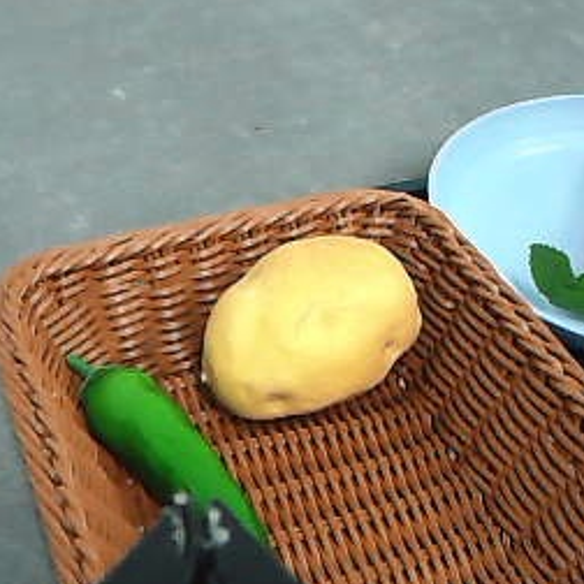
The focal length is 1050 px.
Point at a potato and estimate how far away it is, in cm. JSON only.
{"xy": [316, 323], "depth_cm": 38.3}
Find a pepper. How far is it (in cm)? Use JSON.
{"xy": [137, 420], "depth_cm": 38.4}
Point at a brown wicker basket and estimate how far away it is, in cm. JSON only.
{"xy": [476, 513], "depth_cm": 39.0}
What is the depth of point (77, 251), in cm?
42.1
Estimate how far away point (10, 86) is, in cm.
62.7
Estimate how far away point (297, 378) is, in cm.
38.6
